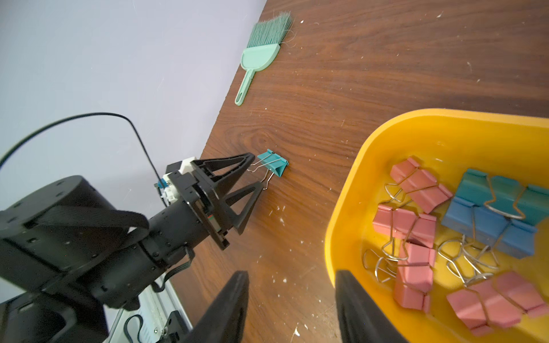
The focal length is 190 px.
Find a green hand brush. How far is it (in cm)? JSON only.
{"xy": [269, 31], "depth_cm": 44.7}
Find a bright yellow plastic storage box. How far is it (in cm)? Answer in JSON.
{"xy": [454, 141], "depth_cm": 17.4}
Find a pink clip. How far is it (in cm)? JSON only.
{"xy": [403, 169], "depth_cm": 20.5}
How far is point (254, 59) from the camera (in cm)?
45.4
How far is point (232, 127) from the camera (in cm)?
44.0
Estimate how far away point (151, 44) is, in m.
0.40
